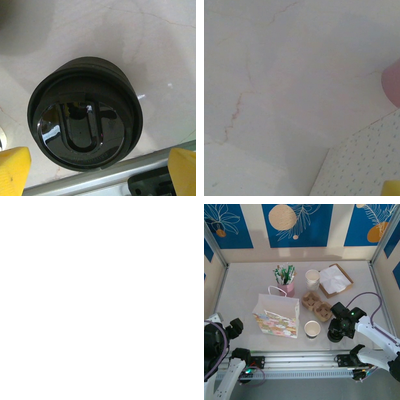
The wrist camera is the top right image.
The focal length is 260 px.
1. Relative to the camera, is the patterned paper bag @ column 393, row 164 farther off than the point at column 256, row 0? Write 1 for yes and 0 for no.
0
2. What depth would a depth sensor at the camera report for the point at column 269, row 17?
Roughly 47.1 cm
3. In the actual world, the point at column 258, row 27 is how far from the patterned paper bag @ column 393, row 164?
Roughly 33.0 cm
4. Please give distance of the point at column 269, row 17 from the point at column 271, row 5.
Roughly 3.2 cm
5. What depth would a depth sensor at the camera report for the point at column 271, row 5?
Roughly 48.6 cm
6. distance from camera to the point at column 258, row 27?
Roughly 45.0 cm
